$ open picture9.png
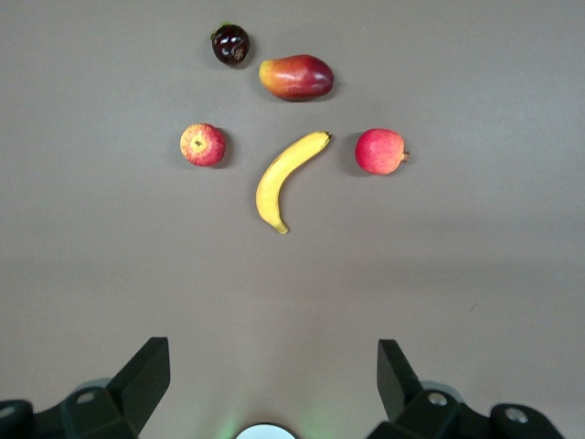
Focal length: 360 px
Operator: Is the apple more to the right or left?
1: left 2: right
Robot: 1
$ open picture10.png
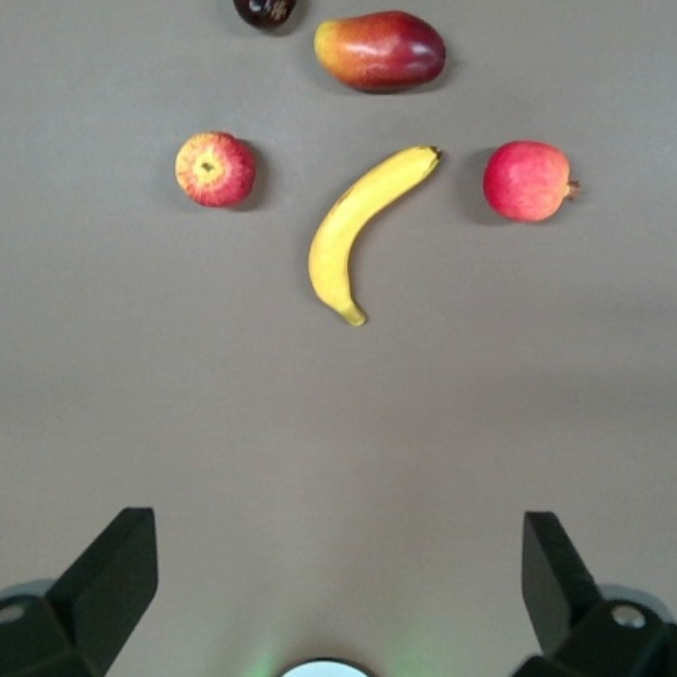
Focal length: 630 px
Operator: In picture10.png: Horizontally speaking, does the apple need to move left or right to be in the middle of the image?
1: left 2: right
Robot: 2
